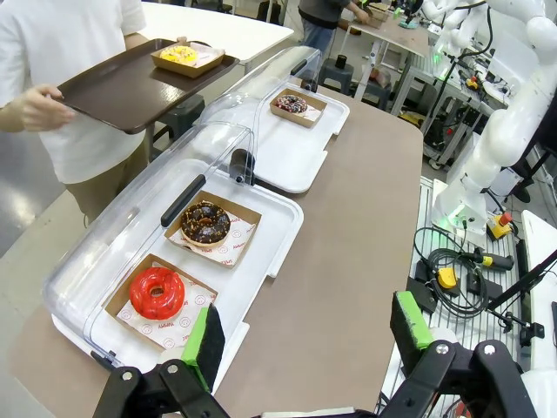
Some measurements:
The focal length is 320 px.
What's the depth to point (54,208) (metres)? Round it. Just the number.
1.5

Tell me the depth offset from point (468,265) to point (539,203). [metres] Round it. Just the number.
1.6

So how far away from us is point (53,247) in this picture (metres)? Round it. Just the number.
1.4

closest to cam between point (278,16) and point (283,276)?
point (283,276)

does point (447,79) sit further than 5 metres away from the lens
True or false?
False

